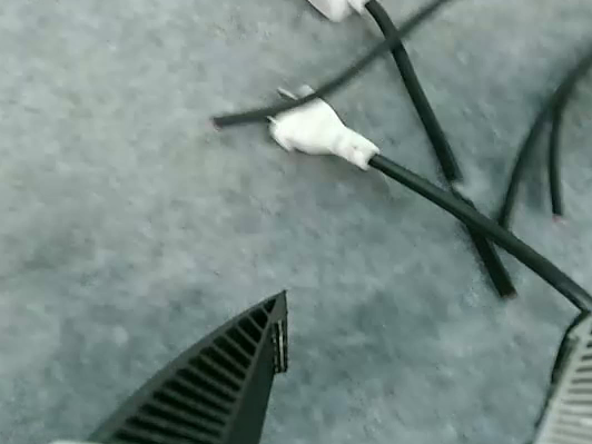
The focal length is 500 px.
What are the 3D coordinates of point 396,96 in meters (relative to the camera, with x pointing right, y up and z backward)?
(0.039, 0.049, -0.196)

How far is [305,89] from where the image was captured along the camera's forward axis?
20.7cm

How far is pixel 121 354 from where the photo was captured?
0.607 feet

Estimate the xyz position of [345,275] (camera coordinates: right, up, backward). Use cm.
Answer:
(1.7, -1.9, -17.5)

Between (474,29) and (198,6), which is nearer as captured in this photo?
(474,29)

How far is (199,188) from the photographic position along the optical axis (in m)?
0.202

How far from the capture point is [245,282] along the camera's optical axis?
183 millimetres

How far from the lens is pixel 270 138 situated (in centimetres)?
20.3

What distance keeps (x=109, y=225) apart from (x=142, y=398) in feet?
0.427

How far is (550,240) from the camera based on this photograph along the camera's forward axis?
16.3cm

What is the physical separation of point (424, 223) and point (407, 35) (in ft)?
0.258

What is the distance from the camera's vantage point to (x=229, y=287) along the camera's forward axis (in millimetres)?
184

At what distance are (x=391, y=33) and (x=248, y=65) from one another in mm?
62

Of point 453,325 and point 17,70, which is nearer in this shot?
point 453,325

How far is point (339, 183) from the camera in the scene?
188 mm

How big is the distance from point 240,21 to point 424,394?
0.174 meters

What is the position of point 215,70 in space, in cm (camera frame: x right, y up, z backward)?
(-3.5, 6.6, -22.3)

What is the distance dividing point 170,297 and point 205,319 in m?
0.017

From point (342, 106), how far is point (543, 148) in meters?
0.075

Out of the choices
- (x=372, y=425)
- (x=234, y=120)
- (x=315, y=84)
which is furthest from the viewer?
(x=315, y=84)

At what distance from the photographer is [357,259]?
0.176m

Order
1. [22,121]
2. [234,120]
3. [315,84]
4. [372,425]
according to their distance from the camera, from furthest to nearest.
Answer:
[22,121] → [315,84] → [234,120] → [372,425]

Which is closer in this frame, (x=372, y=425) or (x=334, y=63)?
(x=372, y=425)
